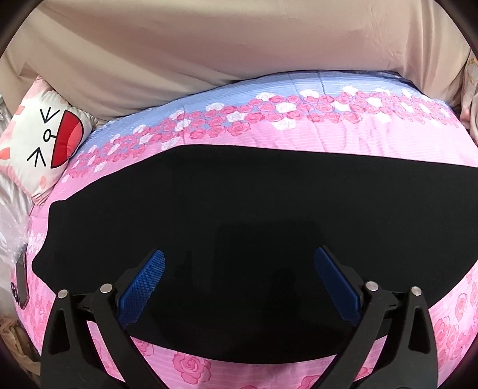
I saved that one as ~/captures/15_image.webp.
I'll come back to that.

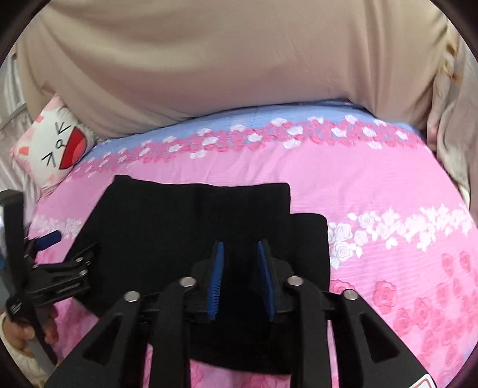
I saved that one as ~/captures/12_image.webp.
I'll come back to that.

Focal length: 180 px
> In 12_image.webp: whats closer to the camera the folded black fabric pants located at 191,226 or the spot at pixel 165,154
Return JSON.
{"estimate": "folded black fabric pants located at 191,226"}
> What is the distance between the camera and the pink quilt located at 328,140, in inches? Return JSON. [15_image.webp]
{"estimate_in": 8.8}
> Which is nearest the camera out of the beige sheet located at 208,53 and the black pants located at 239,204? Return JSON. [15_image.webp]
{"estimate": "black pants"}
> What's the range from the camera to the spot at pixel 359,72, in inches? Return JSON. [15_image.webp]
{"estimate_in": 12.4}
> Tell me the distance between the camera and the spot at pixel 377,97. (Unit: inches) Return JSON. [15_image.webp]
{"estimate_in": 10.5}
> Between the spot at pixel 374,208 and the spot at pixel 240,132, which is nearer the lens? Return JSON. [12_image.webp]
{"estimate": "spot at pixel 374,208"}
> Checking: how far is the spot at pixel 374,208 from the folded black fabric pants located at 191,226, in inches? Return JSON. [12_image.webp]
{"estimate_in": 9.5}
